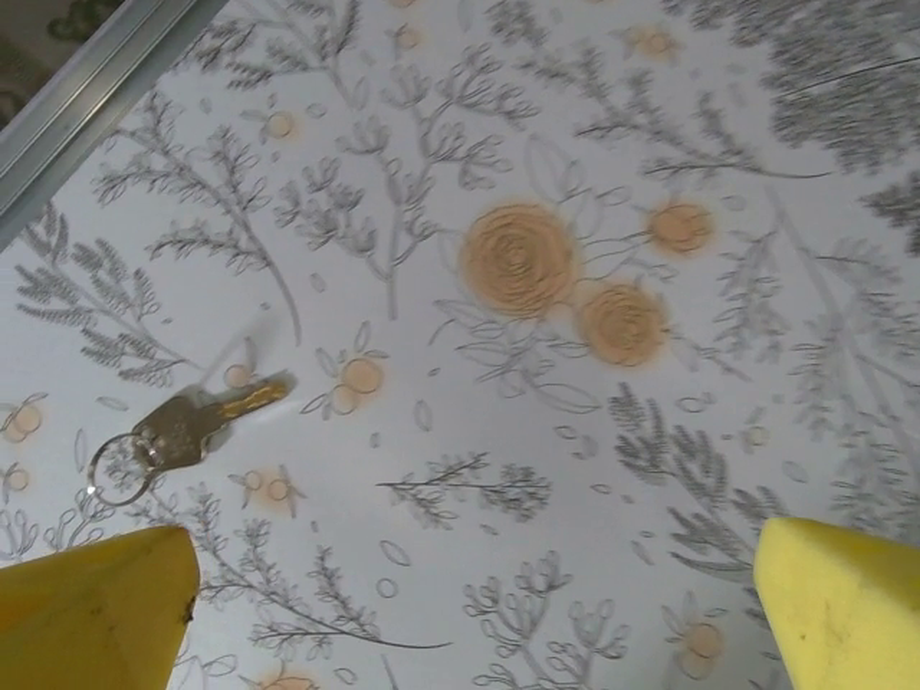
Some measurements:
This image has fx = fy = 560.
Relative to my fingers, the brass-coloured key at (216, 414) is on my left.
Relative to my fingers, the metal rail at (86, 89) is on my left.
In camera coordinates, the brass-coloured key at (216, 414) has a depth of 18.6cm.
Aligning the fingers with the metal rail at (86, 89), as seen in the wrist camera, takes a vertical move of 6.8cm up.
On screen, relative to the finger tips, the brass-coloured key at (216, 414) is higher.
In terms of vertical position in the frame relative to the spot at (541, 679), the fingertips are further up.
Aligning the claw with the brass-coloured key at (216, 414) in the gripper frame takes 8.5cm left and 3.0cm down.
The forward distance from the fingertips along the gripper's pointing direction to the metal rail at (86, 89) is 15.6cm.
